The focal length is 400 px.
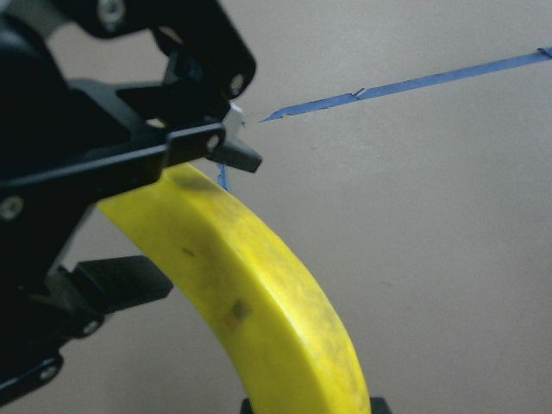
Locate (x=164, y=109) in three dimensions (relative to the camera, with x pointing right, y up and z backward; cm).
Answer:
(-3.5, 3.0, -12.5)

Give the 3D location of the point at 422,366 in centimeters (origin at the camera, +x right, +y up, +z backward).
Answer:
(9.6, -10.6, -26.2)

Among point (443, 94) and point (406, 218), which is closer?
point (406, 218)

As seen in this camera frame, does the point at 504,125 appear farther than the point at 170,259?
Yes

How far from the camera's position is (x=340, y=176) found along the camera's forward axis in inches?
12.64

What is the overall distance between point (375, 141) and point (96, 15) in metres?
0.275

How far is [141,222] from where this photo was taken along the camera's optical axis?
0.138 m

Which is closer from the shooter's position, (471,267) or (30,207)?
(30,207)

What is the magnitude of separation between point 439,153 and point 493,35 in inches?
5.37

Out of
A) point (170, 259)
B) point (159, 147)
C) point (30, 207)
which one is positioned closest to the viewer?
point (30, 207)

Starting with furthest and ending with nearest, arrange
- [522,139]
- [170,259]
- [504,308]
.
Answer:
[522,139], [504,308], [170,259]

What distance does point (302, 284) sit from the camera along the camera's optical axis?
130 millimetres

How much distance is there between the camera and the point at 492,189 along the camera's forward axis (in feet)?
1.001

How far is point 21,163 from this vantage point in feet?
0.261

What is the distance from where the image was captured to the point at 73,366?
282 mm

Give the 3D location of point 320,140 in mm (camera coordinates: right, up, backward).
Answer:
(36, 55, -336)

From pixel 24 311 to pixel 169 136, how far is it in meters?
0.056

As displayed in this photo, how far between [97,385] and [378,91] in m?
0.318

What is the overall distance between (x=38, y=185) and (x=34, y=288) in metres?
0.031

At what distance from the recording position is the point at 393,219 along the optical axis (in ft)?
0.994

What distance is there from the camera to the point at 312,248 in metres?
0.300

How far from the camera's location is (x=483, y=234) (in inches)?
11.51
